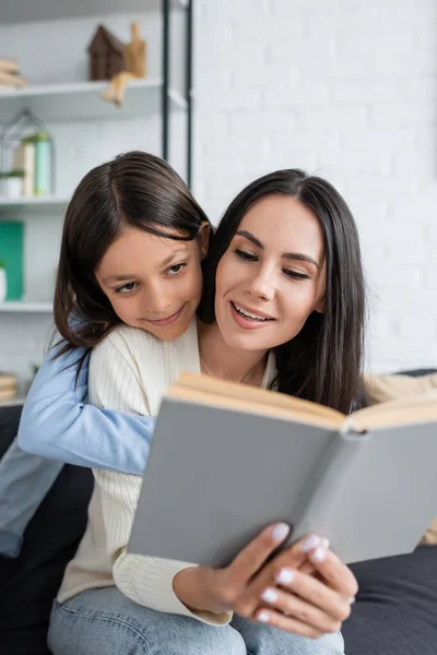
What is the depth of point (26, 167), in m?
2.62
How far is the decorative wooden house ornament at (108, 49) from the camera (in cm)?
254.3
